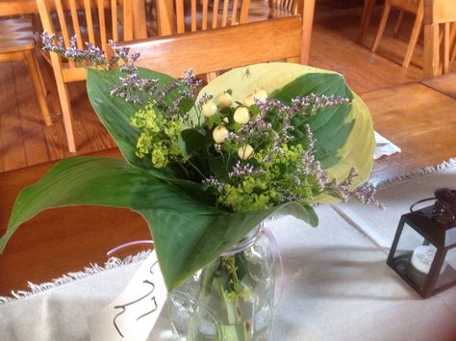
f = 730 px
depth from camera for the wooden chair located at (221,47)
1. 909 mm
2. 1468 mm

2. 1468 mm

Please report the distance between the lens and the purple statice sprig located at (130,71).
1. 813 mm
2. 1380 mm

1. 813 mm

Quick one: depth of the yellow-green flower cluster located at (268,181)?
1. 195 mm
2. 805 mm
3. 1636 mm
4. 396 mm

2. 805 mm

